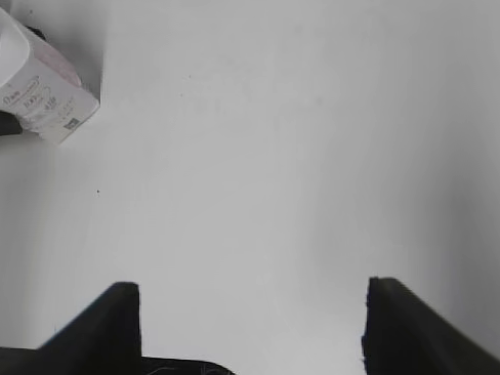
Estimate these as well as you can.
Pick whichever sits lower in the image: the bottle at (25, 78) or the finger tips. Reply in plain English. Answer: The finger tips are lower in the image.
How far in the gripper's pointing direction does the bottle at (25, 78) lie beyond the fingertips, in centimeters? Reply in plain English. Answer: Measured along the approach axis, the fingertips are short of the bottle at (25, 78) by 24.5 centimeters.
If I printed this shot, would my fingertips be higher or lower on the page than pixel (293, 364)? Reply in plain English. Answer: In the shot, the fingertips appear higher than pixel (293, 364).
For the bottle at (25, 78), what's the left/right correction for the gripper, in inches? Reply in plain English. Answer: For the fingers to line up with the bottle at (25, 78), the hand should shift 5.7 inches to the left.
